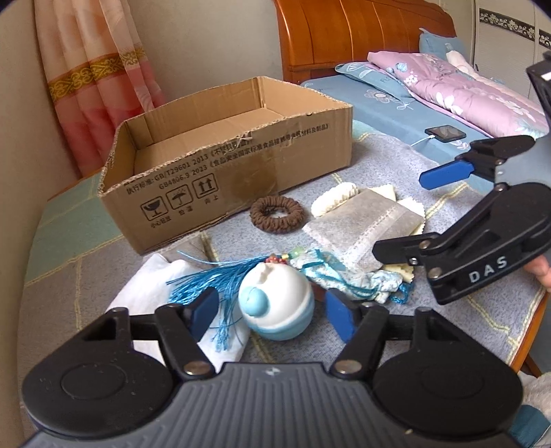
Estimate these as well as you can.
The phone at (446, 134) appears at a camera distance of 59 cm.
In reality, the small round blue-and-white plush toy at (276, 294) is 4 cm wide.
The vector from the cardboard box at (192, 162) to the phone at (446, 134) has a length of 73 cm.
